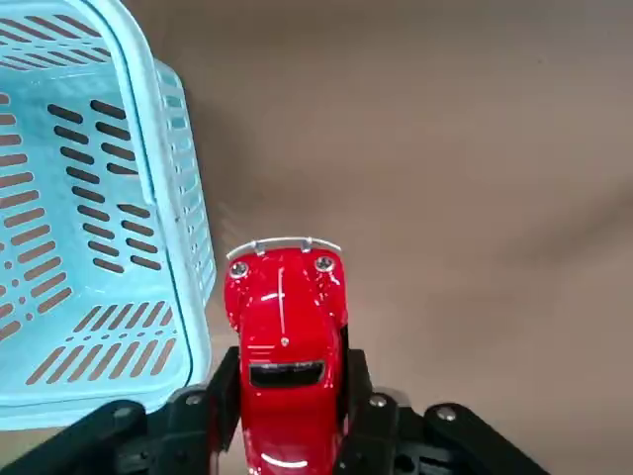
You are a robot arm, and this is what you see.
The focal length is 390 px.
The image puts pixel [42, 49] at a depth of 31.5 cm.
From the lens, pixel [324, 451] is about 13.2 cm away.
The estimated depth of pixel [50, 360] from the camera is 37.2 cm.
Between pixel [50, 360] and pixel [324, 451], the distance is 36.0 cm.
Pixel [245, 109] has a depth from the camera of 40.5 cm.
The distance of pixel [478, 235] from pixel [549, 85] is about 17.3 cm.
